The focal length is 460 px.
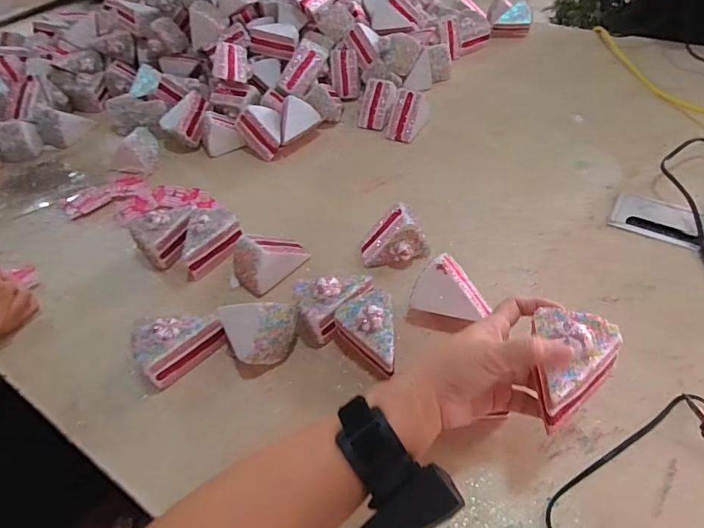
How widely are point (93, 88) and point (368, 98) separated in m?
0.556

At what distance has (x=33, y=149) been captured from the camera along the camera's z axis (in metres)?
0.844

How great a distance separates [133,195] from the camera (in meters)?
0.741

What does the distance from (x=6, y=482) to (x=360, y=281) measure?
59.0 cm

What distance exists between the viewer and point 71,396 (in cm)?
55.1

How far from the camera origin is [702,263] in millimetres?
522

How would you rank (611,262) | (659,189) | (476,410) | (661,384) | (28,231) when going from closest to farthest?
(476,410), (661,384), (611,262), (659,189), (28,231)

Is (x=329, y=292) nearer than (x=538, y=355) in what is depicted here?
No

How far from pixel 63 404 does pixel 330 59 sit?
67.1 centimetres

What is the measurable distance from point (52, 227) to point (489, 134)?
2.327ft

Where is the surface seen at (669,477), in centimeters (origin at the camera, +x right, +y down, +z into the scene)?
(28.5, 19.1, 39.5)

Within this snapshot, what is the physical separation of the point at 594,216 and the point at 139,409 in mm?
607

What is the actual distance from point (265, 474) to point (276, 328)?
20.7 centimetres

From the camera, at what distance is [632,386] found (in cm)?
44.6

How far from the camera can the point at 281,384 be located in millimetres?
513

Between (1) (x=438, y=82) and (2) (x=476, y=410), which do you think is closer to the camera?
(2) (x=476, y=410)

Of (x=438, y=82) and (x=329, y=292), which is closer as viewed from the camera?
(x=329, y=292)

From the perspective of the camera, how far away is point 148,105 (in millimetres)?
841

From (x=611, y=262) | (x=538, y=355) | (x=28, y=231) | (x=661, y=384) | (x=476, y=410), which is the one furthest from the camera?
(x=28, y=231)

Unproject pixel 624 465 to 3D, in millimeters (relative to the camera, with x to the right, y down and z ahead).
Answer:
(250, 184, 407)

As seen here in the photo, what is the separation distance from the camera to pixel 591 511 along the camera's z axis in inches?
15.29

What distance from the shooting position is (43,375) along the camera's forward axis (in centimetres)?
57.0

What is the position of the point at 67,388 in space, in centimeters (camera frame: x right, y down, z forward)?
(-31.8, 13.9, 55.9)
